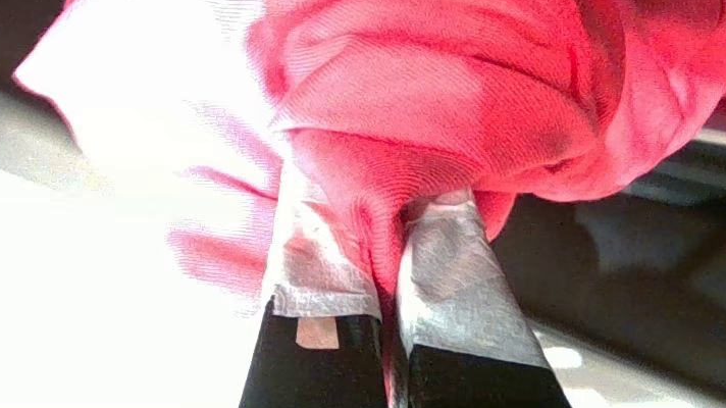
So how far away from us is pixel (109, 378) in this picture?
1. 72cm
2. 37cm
1.
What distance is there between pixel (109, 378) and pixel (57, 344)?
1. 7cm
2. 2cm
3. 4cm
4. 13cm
1.
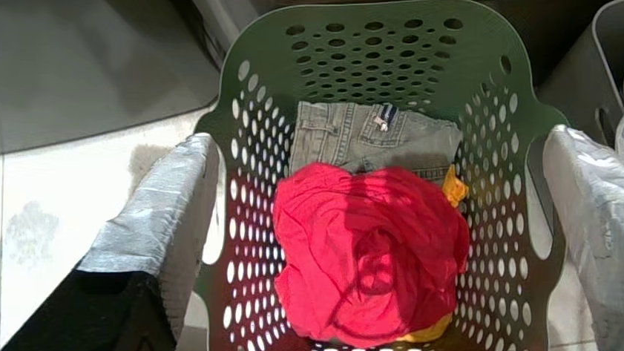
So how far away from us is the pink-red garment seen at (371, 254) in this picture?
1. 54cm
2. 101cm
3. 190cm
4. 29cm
1.
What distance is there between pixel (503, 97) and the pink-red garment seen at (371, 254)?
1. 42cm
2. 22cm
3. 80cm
2.
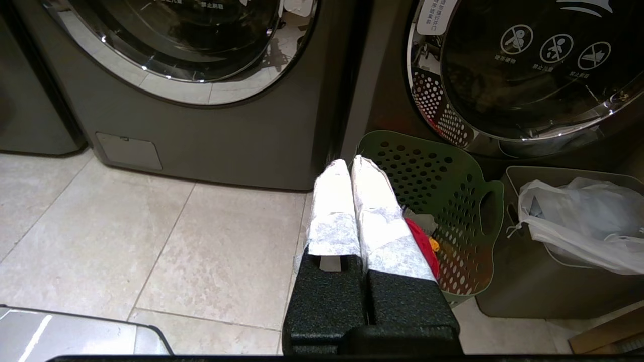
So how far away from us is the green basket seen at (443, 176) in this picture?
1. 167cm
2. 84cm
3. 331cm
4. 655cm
2.
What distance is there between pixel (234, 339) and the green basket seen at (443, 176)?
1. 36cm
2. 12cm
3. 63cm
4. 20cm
3.
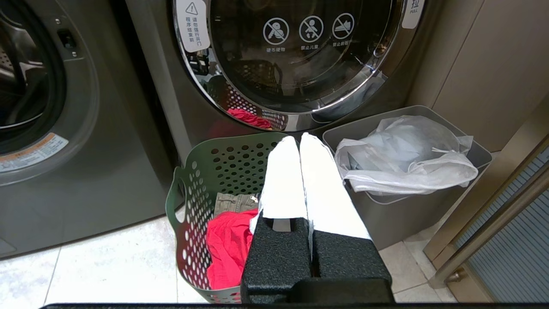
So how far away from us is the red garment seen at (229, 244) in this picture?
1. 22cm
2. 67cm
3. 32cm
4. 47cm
2.
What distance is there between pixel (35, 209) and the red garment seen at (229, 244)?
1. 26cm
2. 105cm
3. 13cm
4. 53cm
4.
